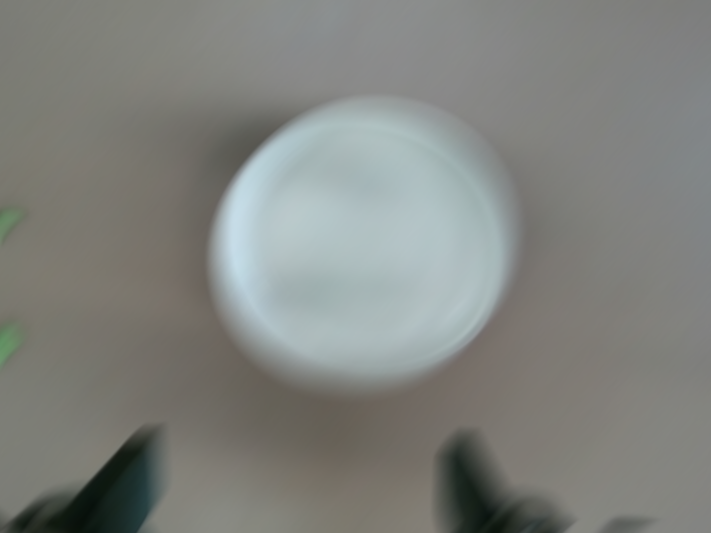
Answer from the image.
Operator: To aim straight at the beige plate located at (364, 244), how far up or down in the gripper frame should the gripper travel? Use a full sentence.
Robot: The TCP, moving up or down in the tool frame to center on the beige plate located at (364, 244), needs to go 5.8cm up.
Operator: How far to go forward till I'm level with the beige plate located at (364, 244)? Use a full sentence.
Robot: Measured along the approach axis, the fingertips are short of the beige plate located at (364, 244) by 19.5cm.
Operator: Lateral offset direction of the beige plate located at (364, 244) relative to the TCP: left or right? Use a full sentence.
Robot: Aligning the TCP with the beige plate located at (364, 244) requires a shift to the right.
